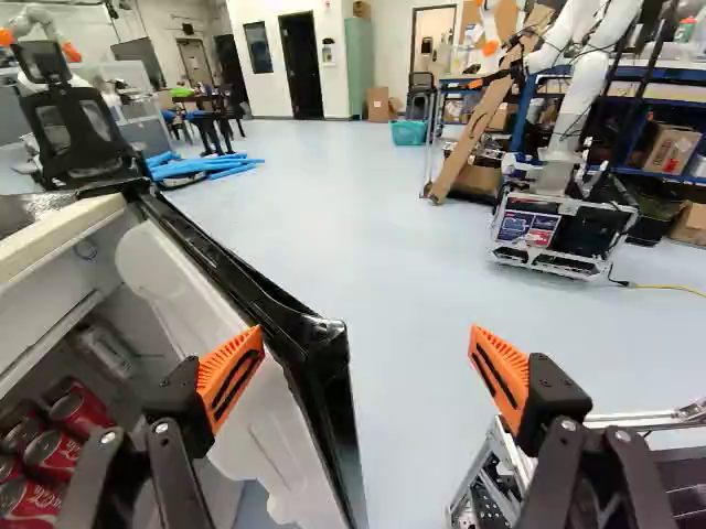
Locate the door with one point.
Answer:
(265,447)

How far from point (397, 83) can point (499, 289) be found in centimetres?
641.6

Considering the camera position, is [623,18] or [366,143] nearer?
[623,18]

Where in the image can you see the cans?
[79, 411]

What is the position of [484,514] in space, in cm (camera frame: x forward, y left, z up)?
(44.7, -20.9, -41.5)

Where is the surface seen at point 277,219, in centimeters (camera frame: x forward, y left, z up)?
(217.6, 71.7, 45.5)

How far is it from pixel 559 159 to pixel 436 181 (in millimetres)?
1049

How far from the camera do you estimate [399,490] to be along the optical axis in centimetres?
72.2

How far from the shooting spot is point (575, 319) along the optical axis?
1226 mm

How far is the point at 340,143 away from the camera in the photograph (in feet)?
14.687

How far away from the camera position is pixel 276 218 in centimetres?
219.4

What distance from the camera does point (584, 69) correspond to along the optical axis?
1082 mm

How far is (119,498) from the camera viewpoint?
0.092 meters

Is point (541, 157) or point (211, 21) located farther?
point (211, 21)

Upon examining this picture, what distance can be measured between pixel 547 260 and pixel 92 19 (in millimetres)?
8877

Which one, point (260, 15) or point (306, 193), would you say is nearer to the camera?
point (306, 193)

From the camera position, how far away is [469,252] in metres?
1.695

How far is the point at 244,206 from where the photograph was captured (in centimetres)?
242.7

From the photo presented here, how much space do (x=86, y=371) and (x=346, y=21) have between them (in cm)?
721.0
